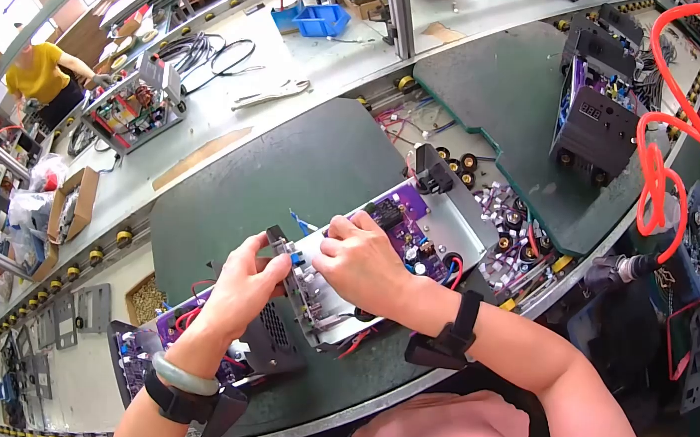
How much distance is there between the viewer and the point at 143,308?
61.0 cm

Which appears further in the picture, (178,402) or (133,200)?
(133,200)

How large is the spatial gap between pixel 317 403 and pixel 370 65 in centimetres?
75.9

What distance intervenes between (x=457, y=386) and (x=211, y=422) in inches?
14.80

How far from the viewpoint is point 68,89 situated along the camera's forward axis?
1.214 metres

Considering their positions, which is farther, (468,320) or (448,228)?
(448,228)

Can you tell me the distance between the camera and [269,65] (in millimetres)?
809

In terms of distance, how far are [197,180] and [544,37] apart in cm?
107.6

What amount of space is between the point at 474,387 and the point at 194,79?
1143mm

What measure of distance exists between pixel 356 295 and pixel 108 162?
39.21 inches

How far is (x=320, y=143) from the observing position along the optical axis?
64.6 centimetres

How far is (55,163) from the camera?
796 millimetres

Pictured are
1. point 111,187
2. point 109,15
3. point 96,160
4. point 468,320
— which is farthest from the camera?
point 109,15

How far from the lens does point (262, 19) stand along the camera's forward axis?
1.109 metres

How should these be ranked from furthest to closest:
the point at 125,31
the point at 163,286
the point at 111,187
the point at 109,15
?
the point at 109,15 > the point at 125,31 > the point at 111,187 > the point at 163,286

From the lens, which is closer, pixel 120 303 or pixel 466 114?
pixel 466 114

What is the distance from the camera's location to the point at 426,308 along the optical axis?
0.289 metres

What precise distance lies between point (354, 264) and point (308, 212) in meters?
0.300

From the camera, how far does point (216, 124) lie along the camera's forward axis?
74.7 centimetres

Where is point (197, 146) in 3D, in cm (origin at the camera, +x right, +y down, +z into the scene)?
(-41.0, -19.3, 73.3)

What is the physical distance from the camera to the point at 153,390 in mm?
206

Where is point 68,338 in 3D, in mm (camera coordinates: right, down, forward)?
(-943, 439, 640)

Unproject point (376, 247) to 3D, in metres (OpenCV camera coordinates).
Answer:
(0.027, 0.029, 0.309)
